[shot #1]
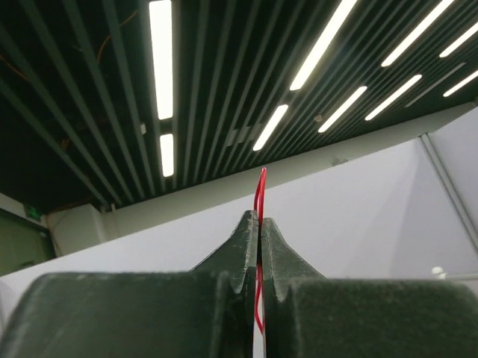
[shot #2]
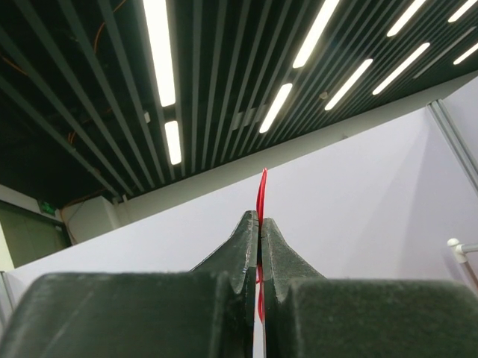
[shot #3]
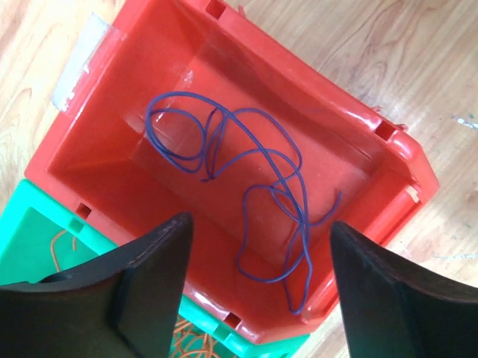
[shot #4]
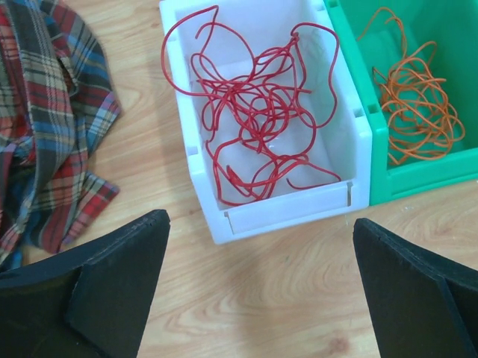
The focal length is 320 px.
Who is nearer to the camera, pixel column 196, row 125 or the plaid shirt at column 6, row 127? pixel column 196, row 125
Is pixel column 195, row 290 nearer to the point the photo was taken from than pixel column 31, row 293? no
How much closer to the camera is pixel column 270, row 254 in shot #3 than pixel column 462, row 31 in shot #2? 298 centimeters
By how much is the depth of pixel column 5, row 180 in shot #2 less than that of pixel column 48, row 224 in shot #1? 86 centimeters
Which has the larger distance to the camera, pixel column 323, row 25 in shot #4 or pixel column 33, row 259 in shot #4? pixel column 33, row 259 in shot #4
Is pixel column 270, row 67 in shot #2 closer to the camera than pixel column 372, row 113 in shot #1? yes
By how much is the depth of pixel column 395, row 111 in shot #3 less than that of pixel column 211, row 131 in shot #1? 290 centimeters
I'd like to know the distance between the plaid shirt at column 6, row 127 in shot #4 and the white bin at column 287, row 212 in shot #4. 22 centimeters
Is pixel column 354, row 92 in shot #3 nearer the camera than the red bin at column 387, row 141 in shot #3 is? no
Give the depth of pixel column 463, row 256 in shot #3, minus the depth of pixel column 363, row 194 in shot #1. -69 centimeters
